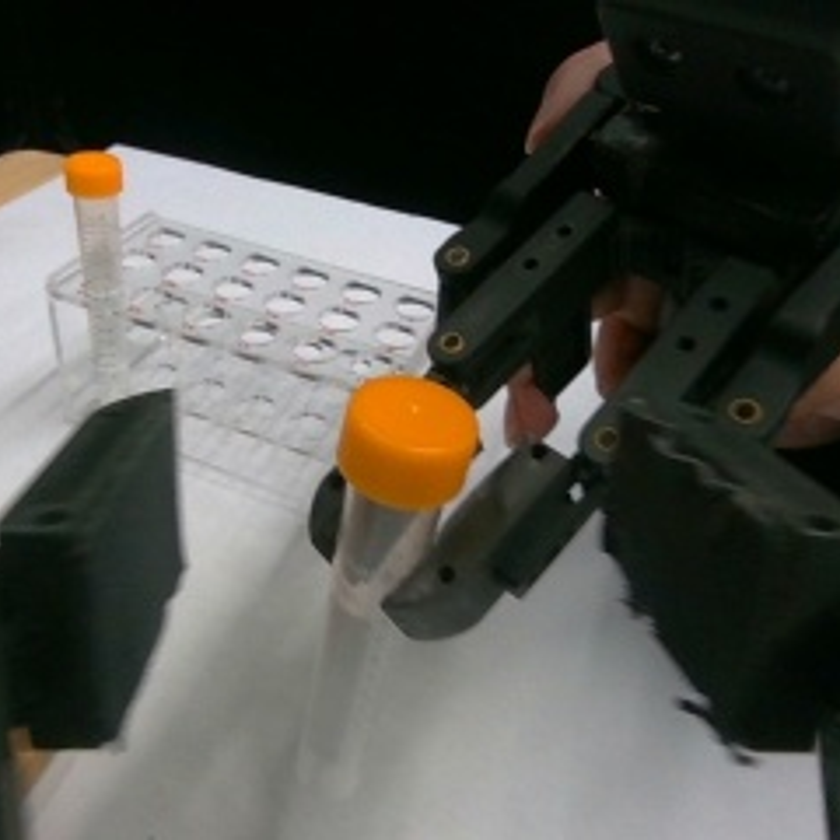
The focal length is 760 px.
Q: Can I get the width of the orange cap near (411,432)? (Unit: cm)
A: The real-world width of the orange cap near (411,432) is close to 1.9 cm.
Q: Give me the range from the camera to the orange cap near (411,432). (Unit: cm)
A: The depth of the orange cap near (411,432) is 11.3 cm.
